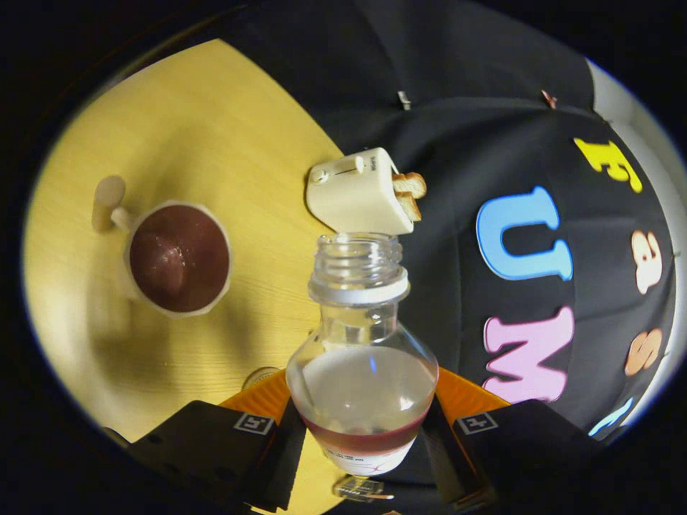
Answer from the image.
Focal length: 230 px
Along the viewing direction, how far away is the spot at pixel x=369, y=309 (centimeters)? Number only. 7.9
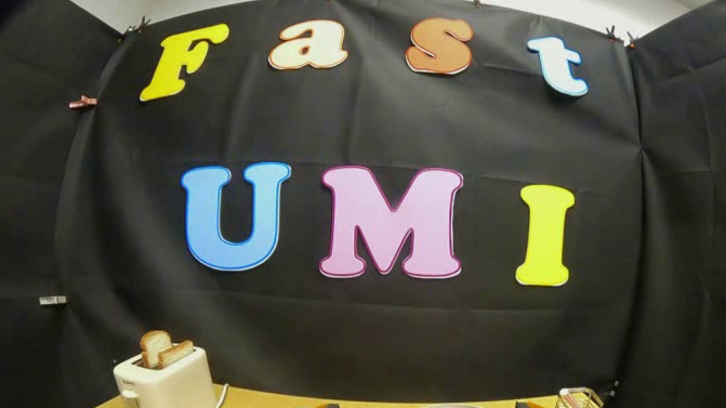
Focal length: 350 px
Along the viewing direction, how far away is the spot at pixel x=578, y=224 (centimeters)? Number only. 83.2
